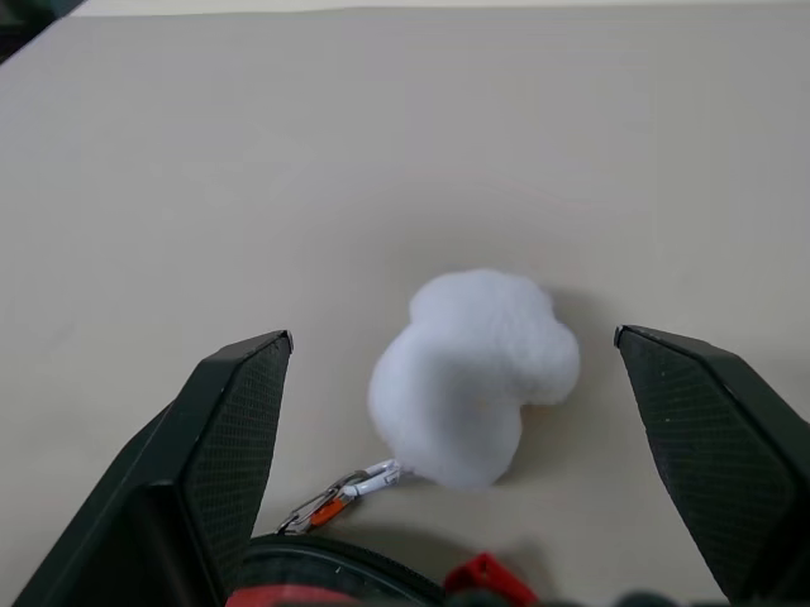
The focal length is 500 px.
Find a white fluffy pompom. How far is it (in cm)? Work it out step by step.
Position in the image: (476, 374)
Opposite edges: (398, 459), (538, 287)
Span in the image = √((538 − 398)² + (459 − 287)²) = 222 px
Real span ≈ 6.8 cm
Distance from the camera = focal length × real span / span in the image = 500 × 6.8 / 222 = 15.3 cm
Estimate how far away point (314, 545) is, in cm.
13.7
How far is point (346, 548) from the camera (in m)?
0.136
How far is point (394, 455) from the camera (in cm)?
16.5
